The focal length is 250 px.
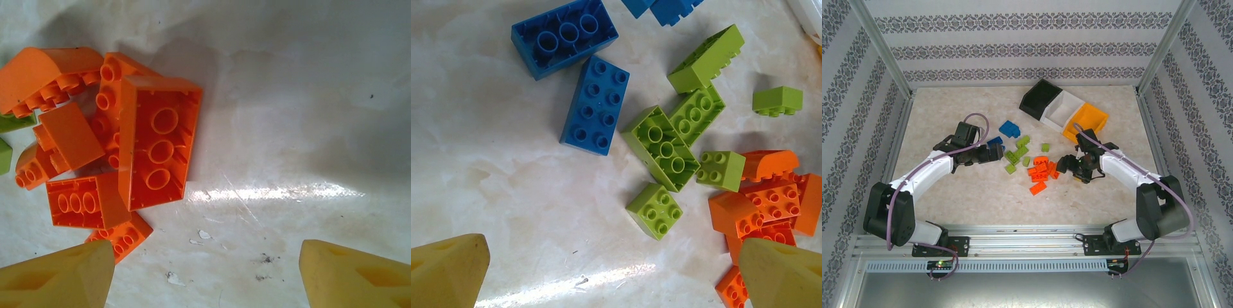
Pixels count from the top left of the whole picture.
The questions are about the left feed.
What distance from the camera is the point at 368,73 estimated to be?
0.315 feet

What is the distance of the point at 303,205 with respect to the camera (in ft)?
0.42

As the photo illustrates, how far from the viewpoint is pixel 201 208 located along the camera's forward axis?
0.15 m

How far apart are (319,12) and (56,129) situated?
129mm

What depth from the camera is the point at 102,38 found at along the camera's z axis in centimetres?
13.8

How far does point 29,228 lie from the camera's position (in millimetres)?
257

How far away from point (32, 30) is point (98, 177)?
103mm

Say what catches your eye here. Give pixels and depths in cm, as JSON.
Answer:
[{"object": "orange bricks", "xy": [157, 141], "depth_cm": 11.8}]

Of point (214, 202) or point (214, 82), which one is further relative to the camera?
point (214, 202)

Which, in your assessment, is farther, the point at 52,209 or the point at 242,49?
the point at 52,209

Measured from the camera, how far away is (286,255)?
0.14 m

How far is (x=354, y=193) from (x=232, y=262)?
86 millimetres

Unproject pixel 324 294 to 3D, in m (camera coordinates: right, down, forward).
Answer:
(0.036, 0.042, 0.076)

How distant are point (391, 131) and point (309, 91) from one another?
0.04m

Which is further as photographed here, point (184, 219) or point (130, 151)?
point (184, 219)

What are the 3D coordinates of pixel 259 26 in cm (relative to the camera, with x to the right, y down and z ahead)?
(2.3, -5.4, 10.5)

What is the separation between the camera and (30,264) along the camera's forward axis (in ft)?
0.23

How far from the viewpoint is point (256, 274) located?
157 millimetres
